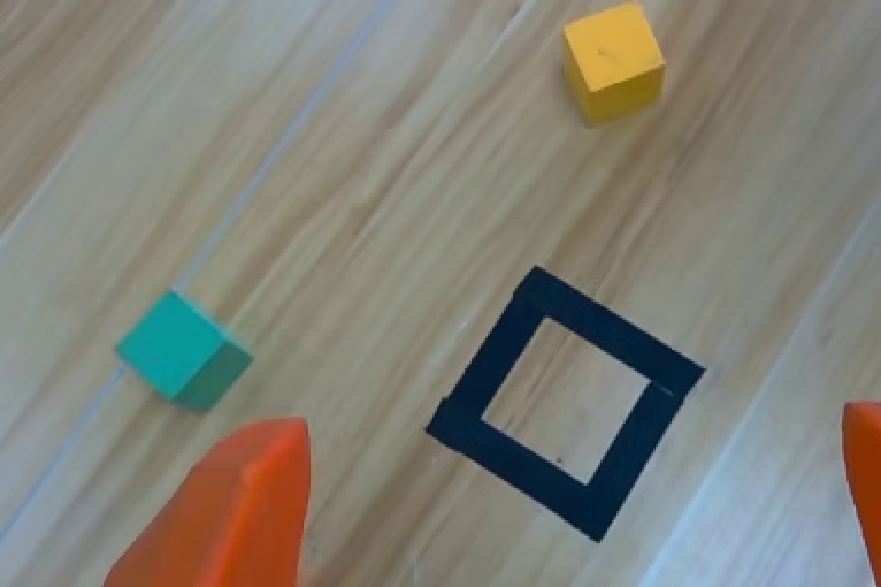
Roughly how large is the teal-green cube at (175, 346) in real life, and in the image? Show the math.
Real span: about 5.1 cm
Edges: (144, 318), (225, 390)
Span in pixels = sqrt((225 - 144)^2 + (390 - 318)^2) = 108 px
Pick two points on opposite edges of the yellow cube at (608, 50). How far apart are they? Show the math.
Real span: about 5.1 cm
Edges: (595, 13), (631, 110)
Span in pixels = sqrt((631 - 595)^2 + (110 - 13)^2) = 103 px
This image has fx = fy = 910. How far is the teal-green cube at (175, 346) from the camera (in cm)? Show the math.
Depth = focal length * real span / span in pixels = 910 * 5.1 / 108 = 43.0 cm
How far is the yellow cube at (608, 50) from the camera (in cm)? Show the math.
Depth = focal length * real span / span in pixels = 910 * 5.1 / 103 = 45.1 cm
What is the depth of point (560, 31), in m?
0.49
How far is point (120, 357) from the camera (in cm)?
47.3
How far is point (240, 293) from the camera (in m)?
0.47
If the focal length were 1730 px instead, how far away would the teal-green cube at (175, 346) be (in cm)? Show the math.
Depth = focal length * real span / span in pixels = 1730 * 5.1 / 108 = 81.7 cm
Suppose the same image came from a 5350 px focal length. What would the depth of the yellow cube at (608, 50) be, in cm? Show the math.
Depth = focal length * real span / span in pixels = 5350 * 5.1 / 103 = 264.9 cm
